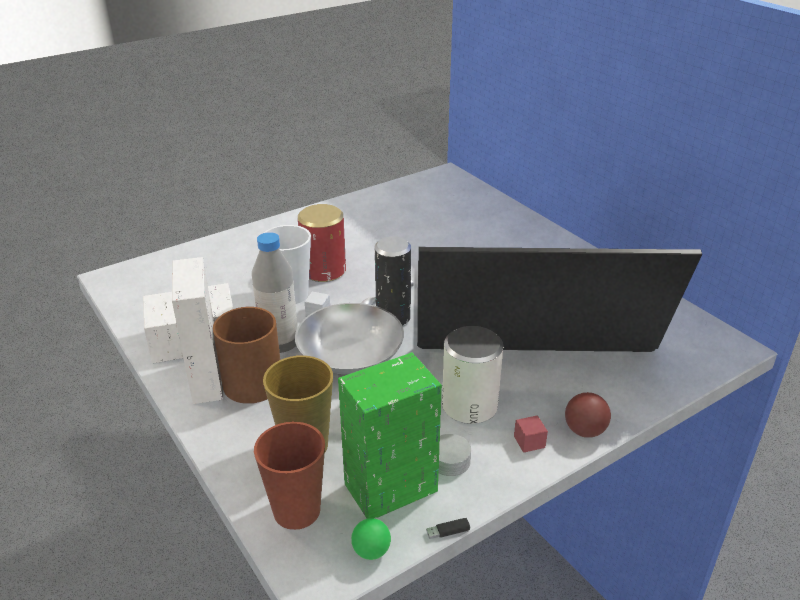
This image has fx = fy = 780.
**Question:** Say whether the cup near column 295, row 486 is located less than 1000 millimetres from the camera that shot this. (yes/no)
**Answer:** Yes.

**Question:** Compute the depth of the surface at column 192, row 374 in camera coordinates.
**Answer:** 1023 millimetres.

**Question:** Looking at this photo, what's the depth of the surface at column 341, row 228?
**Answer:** 1257 millimetres.

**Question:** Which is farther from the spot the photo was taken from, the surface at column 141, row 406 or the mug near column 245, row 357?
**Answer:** The surface at column 141, row 406.

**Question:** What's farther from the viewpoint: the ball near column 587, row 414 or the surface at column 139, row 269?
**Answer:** The surface at column 139, row 269.

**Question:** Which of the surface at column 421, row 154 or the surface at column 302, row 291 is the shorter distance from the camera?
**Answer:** The surface at column 302, row 291.

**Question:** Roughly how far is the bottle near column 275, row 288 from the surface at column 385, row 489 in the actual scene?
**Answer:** 342 millimetres.

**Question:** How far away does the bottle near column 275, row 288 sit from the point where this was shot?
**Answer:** 1078 millimetres.

